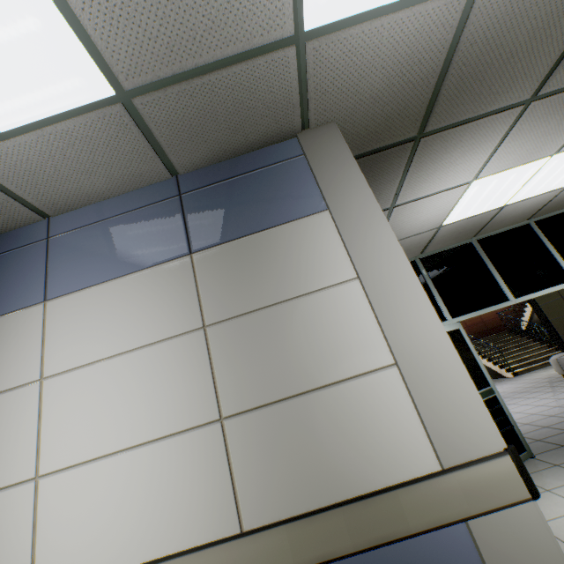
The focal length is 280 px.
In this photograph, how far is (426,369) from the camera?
1.38 m

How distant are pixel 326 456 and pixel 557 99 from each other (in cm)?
350

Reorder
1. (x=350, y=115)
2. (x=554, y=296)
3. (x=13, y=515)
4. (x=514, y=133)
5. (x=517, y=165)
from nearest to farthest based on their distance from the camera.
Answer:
(x=13, y=515) → (x=350, y=115) → (x=514, y=133) → (x=517, y=165) → (x=554, y=296)

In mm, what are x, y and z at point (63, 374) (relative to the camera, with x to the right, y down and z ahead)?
(-1264, 539, 1634)

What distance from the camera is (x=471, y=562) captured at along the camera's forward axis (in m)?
1.13

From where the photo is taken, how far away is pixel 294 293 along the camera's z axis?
1.63 meters

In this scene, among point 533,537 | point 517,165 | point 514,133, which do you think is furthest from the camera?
point 517,165

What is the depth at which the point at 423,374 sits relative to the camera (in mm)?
1372

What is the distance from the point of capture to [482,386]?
4.19 meters

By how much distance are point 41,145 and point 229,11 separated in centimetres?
128

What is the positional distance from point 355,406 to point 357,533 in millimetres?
482

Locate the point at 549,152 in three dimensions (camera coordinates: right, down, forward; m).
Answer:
(3.09, -1.49, 3.26)

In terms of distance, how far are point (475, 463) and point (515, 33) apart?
2567 mm

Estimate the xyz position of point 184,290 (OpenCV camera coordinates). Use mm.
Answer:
(-598, 51, 1732)

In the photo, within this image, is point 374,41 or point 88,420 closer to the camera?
point 88,420

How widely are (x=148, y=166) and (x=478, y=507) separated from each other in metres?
2.55

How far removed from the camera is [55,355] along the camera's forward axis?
5.53 ft

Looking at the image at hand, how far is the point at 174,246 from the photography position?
1861 millimetres

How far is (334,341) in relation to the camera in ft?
4.94

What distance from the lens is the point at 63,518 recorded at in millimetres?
1367

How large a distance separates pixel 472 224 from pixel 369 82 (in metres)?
3.68

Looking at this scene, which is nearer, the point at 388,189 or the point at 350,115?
the point at 350,115

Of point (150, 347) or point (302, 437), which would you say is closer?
point (302, 437)
